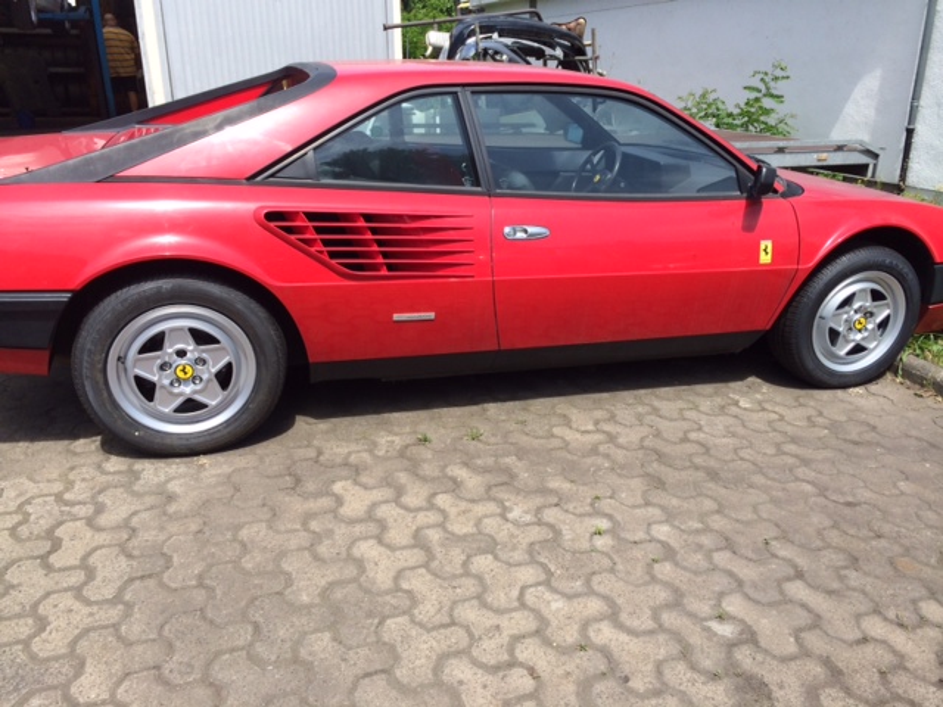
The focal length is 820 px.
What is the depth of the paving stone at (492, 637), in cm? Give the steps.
Opposite edges: (456, 622), (538, 622)
True size ≈ 23.8 cm
Size in pixels = 538 - 456 = 82 px
Distance from the camera = focal length * true size / size in pixels = 820 * 23.8 / 82 = 238.0 cm
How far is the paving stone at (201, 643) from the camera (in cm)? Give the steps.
Opposite edges: (163, 633), (252, 633)
True size ≈ 24.8 cm
Size in pixels = 252 - 163 = 89 px
Distance from the camera = focal length * true size / size in pixels = 820 * 24.8 / 89 = 228.5 cm
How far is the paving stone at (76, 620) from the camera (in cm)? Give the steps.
Opposite edges: (37, 655), (120, 604)
True size ≈ 28.1 cm
Size in pixels = sqrt((120 - 37)^2 + (655 - 604)^2) = 97 px
Distance from the camera = focal length * true size / size in pixels = 820 * 28.1 / 97 = 237.5 cm
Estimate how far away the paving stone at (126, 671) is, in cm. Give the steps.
Opposite edges: (71, 681), (168, 681)
True size ≈ 26.2 cm
Size in pixels = 168 - 71 = 97 px
Distance from the camera = focal length * true size / size in pixels = 820 * 26.2 / 97 = 221.5 cm
